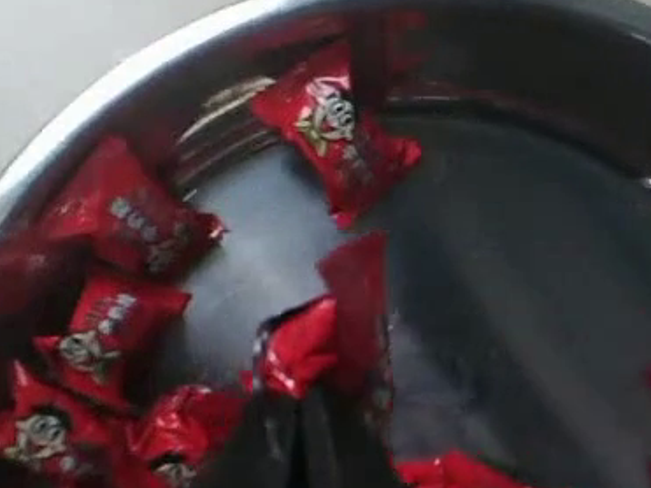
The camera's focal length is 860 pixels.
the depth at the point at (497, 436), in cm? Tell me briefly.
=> The point at (497, 436) sits 21.2 cm from the camera.
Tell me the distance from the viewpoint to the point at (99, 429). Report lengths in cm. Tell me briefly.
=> Looking through the camera, the point at (99, 429) is about 20.3 cm away.
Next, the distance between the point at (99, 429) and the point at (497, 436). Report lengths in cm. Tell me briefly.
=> The straight-line distance between the point at (99, 429) and the point at (497, 436) is 9.5 cm.
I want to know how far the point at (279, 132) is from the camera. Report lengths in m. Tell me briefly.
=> The estimated depth of the point at (279, 132) from the camera is 0.218 m.
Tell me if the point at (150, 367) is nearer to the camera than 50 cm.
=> yes
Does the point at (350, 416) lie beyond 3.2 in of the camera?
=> yes
